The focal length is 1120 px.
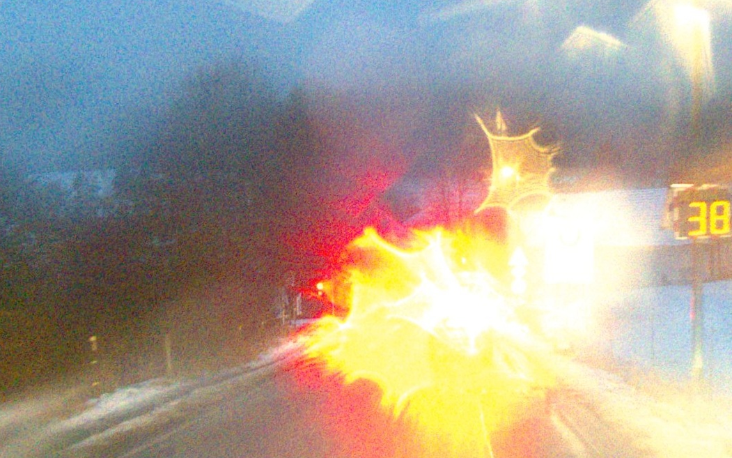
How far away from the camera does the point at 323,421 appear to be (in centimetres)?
1489

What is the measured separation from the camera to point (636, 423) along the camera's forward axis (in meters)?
13.0

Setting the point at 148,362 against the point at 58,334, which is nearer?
the point at 58,334

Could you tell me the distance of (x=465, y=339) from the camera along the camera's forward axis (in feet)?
84.1

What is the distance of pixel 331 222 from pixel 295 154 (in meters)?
3.46

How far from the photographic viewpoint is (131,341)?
88.4ft

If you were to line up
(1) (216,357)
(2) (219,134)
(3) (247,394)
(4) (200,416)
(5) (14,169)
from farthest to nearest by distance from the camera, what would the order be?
(2) (219,134)
(1) (216,357)
(3) (247,394)
(4) (200,416)
(5) (14,169)

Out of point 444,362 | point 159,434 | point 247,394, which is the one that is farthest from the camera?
point 444,362

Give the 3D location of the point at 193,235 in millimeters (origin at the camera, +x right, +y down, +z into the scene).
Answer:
(-4354, 182, 29291)

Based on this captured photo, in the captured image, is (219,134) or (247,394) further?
(219,134)

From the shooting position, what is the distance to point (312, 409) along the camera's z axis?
16.7 meters

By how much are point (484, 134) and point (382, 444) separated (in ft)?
57.7

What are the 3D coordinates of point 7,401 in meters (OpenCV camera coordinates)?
(-5.43, 2.52, 17.60)

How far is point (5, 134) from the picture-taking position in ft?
54.7

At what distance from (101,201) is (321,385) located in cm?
1101

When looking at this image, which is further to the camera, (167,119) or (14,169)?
(167,119)

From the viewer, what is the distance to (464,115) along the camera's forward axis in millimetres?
28648

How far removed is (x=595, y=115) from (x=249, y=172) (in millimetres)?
23045

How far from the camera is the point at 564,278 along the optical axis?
28410mm

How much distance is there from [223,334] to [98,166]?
23.8ft

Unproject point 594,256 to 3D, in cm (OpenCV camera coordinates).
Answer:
(583, 65, 2837)

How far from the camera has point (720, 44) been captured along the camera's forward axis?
1218cm

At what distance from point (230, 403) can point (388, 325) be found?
7.38 metres
